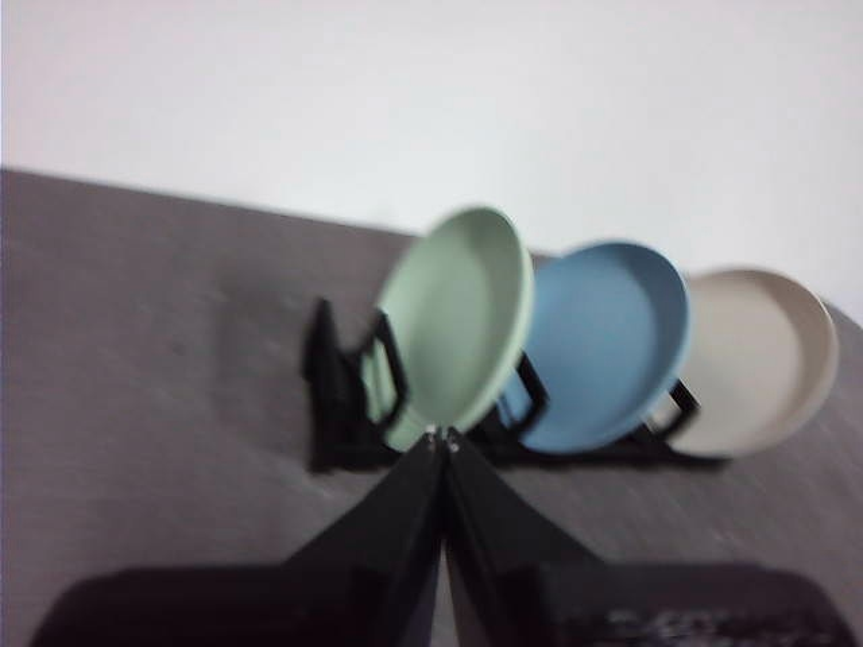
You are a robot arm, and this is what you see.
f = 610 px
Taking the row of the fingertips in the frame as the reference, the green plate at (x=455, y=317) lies above it.
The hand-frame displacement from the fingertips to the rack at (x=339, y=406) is 2.7in to the left, 4.9in down and 10.0in forward.
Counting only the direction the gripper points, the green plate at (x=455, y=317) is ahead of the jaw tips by 14.2in.
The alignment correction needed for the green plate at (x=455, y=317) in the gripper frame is 0.4in to the right and 3.9in down.
